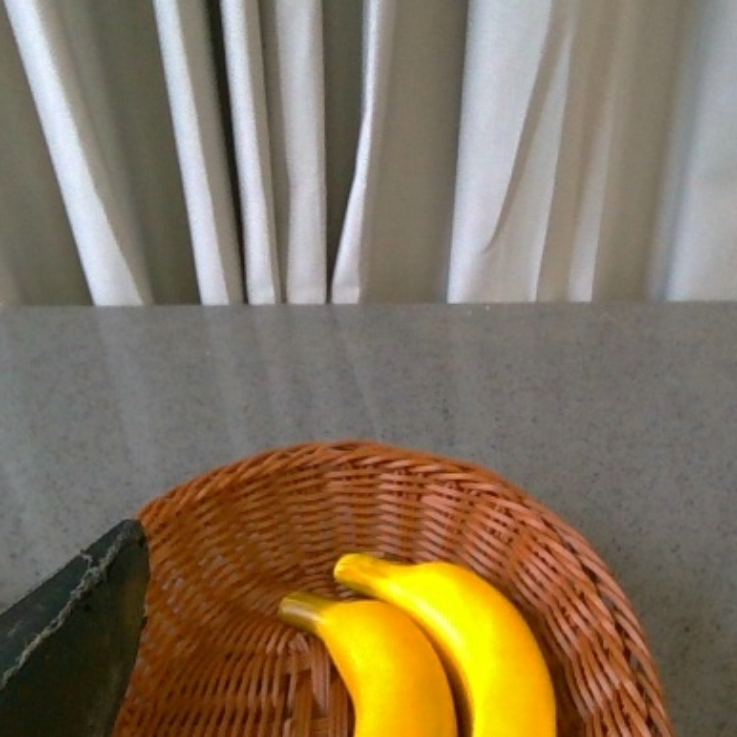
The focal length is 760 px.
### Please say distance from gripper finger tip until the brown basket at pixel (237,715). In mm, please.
about 252 millimetres

